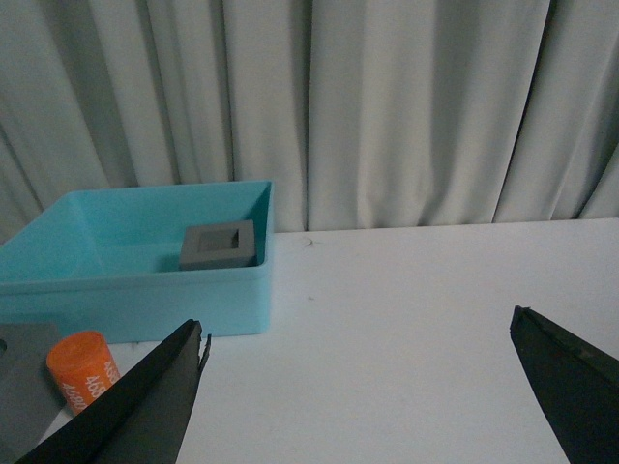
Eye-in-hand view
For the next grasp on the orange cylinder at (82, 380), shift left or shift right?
left
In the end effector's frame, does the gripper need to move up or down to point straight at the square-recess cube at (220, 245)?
down
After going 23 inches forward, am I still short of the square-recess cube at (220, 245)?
no
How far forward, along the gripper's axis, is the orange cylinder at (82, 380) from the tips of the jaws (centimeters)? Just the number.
15
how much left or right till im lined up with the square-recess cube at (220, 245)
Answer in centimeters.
left: 12
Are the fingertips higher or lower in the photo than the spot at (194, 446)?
higher
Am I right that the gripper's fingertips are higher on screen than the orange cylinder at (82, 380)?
yes
